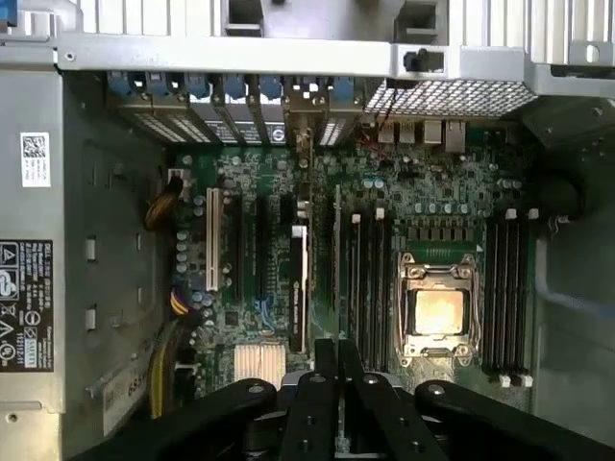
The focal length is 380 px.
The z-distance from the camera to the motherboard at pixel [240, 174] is 0.329 meters.
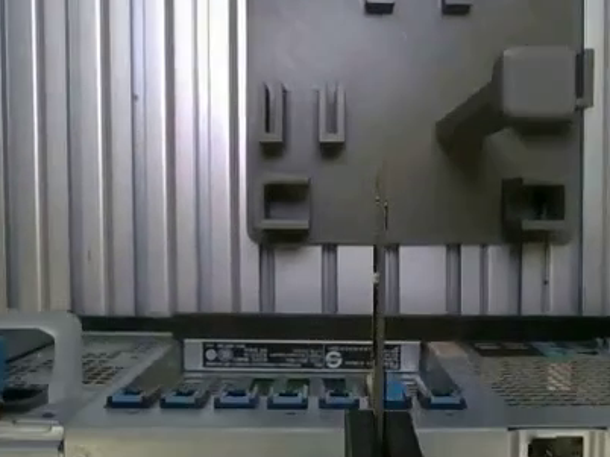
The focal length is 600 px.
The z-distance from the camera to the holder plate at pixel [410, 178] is 0.368 meters.
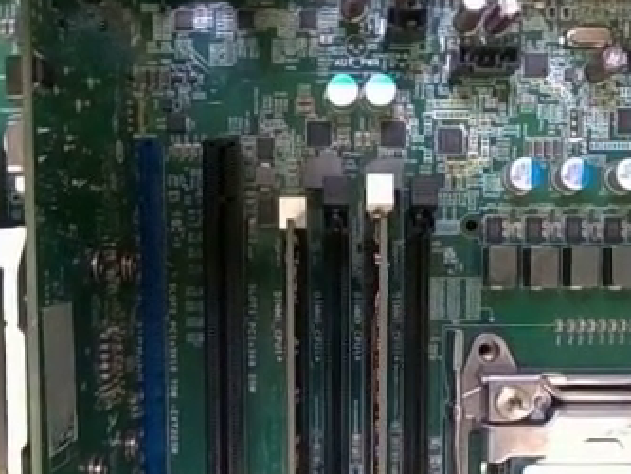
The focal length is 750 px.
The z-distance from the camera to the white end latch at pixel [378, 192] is 0.175 meters.
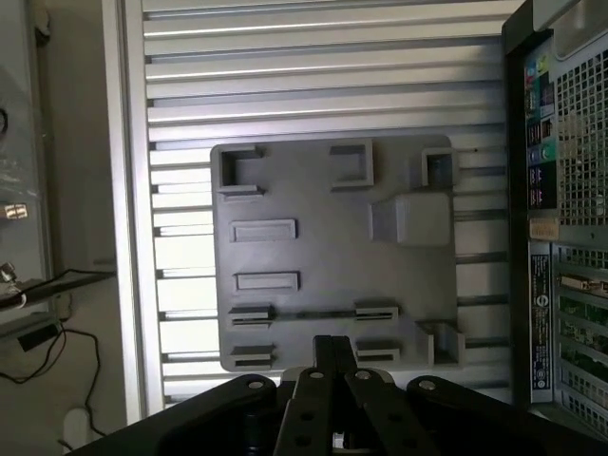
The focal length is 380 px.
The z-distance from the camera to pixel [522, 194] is 0.322 meters.
